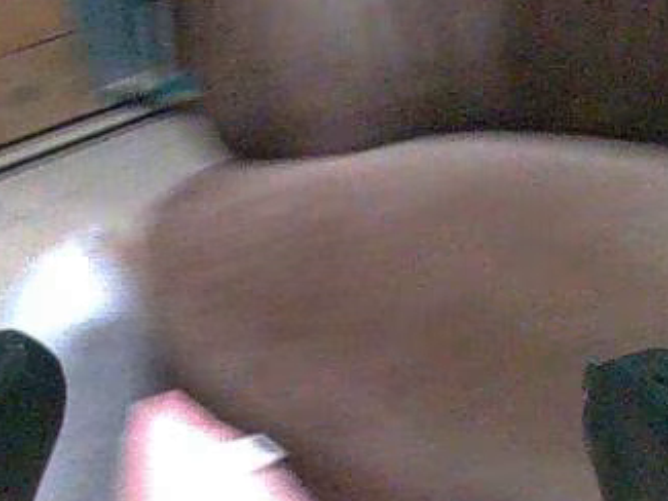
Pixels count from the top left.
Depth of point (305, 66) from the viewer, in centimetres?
84.7 centimetres.
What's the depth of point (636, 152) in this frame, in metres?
0.854 metres.
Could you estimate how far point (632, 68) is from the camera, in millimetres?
834 millimetres.
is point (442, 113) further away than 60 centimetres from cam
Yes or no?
Yes.
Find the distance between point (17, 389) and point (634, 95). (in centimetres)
83.8 centimetres.
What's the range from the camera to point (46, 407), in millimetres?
89 millimetres.
